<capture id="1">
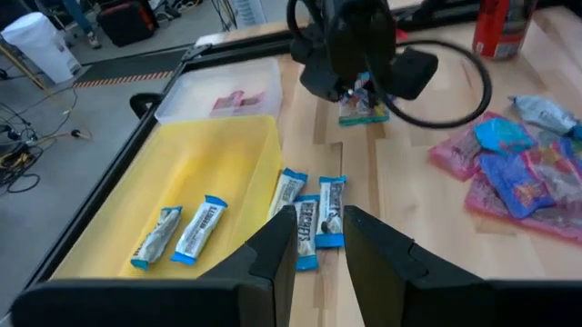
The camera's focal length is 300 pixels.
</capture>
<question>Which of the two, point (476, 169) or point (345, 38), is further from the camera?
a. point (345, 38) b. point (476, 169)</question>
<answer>b</answer>
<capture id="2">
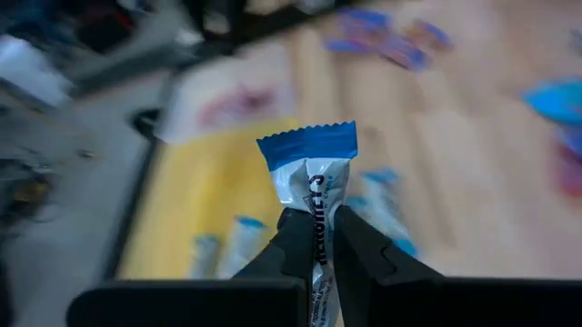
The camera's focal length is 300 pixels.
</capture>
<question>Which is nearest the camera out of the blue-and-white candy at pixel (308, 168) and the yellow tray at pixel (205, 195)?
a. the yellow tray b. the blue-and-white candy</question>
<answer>b</answer>
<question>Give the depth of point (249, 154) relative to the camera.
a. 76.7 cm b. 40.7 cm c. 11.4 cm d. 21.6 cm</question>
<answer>b</answer>
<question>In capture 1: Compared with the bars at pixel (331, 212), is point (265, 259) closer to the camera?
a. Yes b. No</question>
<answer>a</answer>
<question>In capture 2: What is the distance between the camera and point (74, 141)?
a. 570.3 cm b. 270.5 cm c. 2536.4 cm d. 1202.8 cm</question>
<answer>b</answer>
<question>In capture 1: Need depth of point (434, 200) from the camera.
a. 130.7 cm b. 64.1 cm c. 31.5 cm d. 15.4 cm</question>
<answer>c</answer>
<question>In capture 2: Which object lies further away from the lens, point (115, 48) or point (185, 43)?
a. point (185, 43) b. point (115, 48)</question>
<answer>b</answer>
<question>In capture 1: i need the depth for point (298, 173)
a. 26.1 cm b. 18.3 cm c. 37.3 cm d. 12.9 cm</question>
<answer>c</answer>
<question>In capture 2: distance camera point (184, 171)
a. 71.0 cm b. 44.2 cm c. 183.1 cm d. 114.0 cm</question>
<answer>b</answer>
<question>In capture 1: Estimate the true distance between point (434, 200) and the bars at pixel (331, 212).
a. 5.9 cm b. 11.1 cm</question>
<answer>b</answer>
